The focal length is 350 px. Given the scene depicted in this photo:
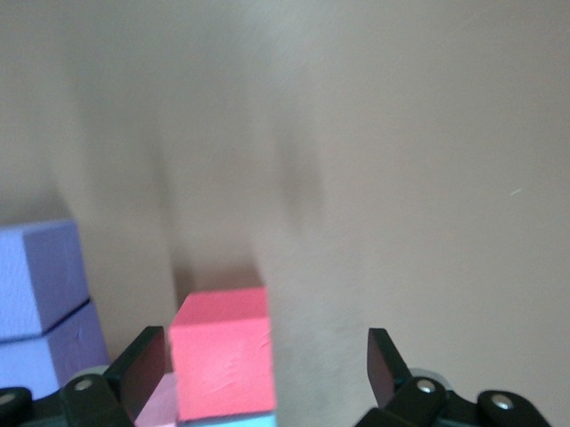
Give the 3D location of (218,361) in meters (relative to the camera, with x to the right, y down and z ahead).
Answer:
(-0.039, 0.081, 0.192)

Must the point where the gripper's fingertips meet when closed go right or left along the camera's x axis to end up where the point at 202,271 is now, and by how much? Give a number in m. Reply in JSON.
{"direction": "left", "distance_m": 0.054}

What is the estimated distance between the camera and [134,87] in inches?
9.53

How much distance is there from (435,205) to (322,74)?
0.436 ft

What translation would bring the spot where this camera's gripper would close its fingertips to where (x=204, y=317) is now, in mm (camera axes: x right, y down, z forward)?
(-39, -3, 41)

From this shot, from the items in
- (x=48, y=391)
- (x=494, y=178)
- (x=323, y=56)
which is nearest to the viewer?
(x=48, y=391)

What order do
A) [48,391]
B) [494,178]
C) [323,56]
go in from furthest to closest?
[494,178] → [323,56] → [48,391]

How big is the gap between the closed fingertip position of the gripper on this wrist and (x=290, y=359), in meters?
0.12

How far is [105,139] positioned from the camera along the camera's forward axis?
244 mm

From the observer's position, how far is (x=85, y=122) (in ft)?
0.79

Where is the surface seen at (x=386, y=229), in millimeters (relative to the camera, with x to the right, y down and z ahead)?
(76, 9, 268)

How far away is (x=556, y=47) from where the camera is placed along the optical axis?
0.26 meters

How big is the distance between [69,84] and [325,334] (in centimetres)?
26.3

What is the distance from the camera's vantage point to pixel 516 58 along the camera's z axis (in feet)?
0.86

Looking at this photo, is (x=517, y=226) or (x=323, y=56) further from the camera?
(x=517, y=226)

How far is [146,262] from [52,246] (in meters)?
0.06

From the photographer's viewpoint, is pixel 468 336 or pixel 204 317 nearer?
pixel 204 317

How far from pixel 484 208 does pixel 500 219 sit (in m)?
0.02

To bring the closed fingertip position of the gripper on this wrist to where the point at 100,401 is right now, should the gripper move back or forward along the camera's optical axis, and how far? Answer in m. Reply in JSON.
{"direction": "back", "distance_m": 0.071}

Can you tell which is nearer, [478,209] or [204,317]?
[204,317]

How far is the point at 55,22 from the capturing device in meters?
0.23

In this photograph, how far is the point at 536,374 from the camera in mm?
294

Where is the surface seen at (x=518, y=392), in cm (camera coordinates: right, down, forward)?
(19.8, 15.1, 29.4)

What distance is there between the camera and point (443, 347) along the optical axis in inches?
11.17

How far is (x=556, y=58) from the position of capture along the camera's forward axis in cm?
26.4

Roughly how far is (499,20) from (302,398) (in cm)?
33.1

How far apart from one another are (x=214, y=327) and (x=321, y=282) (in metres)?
0.10
